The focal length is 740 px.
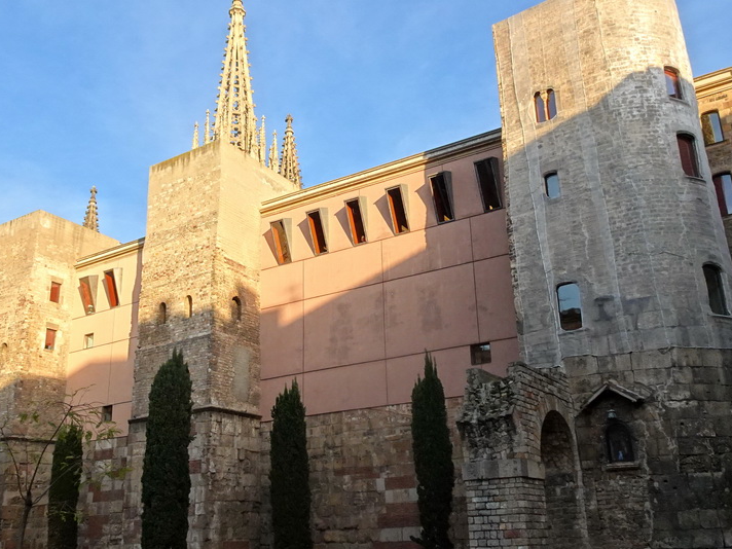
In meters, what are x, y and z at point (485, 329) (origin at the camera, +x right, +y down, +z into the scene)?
(3.31, 1.53, 20.54)

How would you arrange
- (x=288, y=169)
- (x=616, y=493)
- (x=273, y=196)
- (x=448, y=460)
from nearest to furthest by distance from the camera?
(x=616, y=493)
(x=448, y=460)
(x=273, y=196)
(x=288, y=169)

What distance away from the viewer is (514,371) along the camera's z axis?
50.7 ft

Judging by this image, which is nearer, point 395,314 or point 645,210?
point 645,210

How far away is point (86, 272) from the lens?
97.8ft

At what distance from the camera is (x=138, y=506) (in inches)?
886

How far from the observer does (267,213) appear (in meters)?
26.0

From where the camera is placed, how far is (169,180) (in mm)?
26205

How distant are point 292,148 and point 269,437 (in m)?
26.2

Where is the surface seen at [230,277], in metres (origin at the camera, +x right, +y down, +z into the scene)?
(-4.41, 0.09, 24.12)

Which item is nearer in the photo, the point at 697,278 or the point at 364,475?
the point at 697,278

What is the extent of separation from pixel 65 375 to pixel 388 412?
47.3 feet

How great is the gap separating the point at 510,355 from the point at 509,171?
4966 mm

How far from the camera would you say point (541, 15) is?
2087 centimetres

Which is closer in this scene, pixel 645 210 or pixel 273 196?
pixel 645 210

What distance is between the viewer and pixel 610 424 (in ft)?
54.8

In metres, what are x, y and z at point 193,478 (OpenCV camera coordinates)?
(-4.96, 5.87, 21.09)

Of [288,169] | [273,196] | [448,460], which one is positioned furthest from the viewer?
[288,169]

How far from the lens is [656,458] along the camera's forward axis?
52.4 feet

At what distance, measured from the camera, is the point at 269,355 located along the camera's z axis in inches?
955

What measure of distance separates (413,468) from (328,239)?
7.99 metres

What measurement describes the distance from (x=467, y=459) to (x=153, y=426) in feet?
32.3

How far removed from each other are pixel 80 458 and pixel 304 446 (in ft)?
28.8
